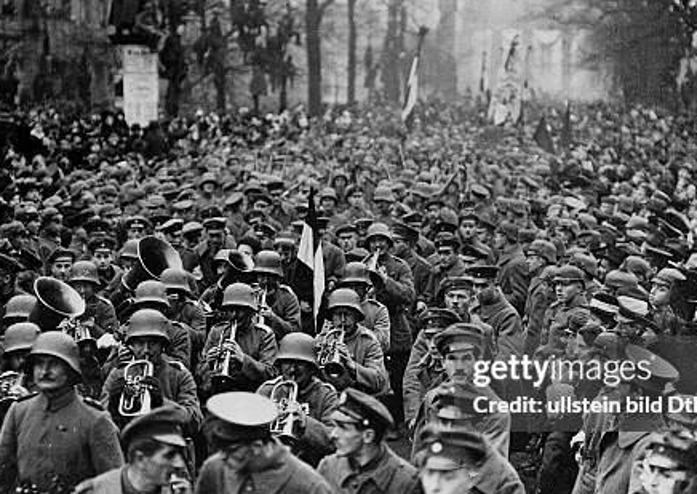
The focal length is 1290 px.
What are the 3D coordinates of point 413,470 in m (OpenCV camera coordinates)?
(0.28, 0.96, 5.49)

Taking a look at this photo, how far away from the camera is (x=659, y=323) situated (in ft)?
28.4

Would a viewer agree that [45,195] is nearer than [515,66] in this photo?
Yes

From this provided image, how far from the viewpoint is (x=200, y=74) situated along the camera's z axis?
41319 millimetres

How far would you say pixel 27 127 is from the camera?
73.1 feet

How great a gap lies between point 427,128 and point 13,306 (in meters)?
25.4

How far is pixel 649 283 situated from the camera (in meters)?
10.2

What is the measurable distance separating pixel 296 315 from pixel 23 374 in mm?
3296

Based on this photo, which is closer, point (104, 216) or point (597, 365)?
point (597, 365)

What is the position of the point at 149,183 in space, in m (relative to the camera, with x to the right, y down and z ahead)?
(-2.80, -0.90, 18.18)

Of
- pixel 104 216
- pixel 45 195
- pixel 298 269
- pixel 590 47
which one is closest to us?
pixel 298 269

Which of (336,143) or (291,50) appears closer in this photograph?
(336,143)

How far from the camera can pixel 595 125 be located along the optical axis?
32.3m

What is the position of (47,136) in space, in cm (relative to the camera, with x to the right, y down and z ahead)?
(-585, -214, 2512)

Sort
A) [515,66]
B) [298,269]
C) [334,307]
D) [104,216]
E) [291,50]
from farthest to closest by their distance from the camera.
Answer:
[291,50], [515,66], [104,216], [298,269], [334,307]

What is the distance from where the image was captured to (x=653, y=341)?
754 centimetres

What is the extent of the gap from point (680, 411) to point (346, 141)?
2245cm

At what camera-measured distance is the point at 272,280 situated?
1020 cm

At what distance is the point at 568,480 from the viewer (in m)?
7.61

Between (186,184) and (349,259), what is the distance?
6019 mm

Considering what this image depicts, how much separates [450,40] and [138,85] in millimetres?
17102

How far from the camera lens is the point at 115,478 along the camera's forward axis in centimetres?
520

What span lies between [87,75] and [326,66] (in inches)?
317
